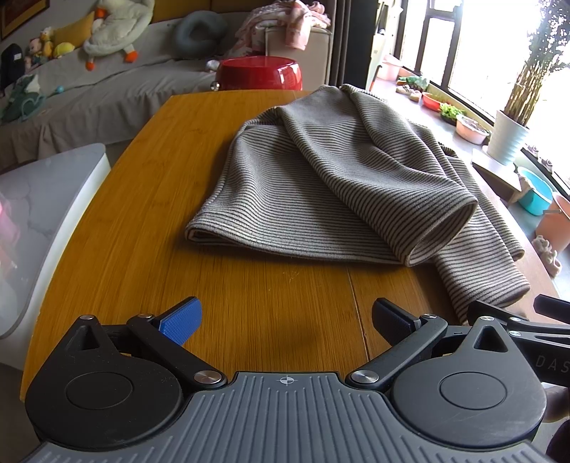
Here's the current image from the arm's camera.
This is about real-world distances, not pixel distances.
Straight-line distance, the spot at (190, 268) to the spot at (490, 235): 28 centimeters.
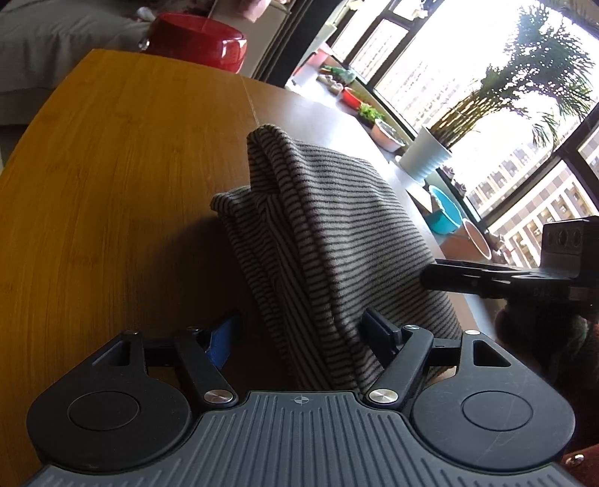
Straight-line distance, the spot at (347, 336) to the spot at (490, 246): 205 centimeters.
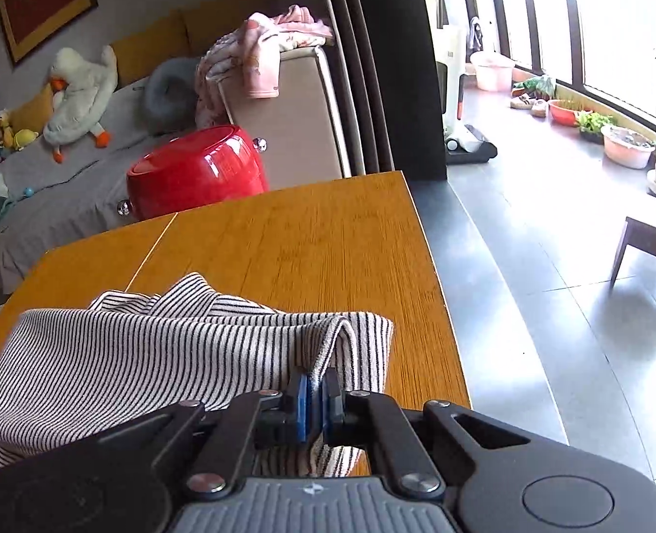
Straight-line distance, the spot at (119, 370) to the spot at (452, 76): 172 centimeters.
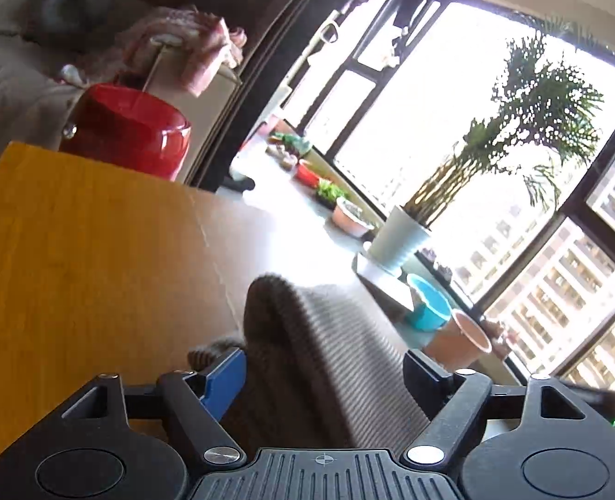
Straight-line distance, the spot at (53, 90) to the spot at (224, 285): 76 centimeters.
